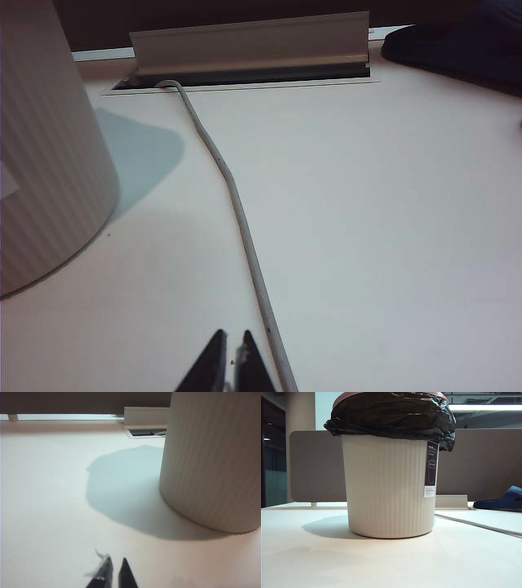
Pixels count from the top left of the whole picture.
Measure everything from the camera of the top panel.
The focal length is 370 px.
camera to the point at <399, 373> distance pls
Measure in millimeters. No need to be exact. The depth is 189 mm.
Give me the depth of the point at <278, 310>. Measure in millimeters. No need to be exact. About 226 mm from the camera.
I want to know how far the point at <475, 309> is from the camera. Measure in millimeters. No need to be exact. It's about 210 mm away.
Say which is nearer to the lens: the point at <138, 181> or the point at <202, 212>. That would be the point at <202, 212>.
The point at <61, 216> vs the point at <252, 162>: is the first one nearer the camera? yes
